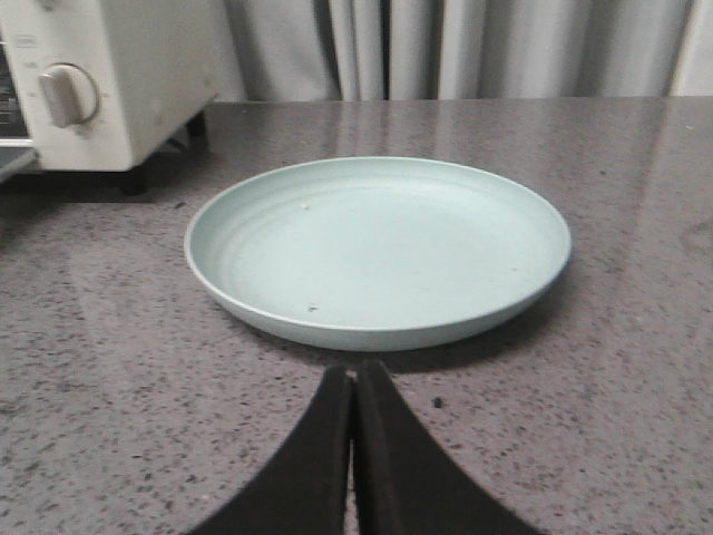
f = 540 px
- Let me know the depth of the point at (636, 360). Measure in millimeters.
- Approx. 234 millimeters
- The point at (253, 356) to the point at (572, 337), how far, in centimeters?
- Approx. 14 centimeters
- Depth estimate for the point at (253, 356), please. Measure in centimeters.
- Approx. 24 centimeters
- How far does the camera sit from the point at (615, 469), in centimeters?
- Approx. 19 centimeters
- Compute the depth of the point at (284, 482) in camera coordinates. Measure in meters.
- Approx. 0.07 meters
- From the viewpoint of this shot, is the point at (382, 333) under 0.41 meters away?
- Yes
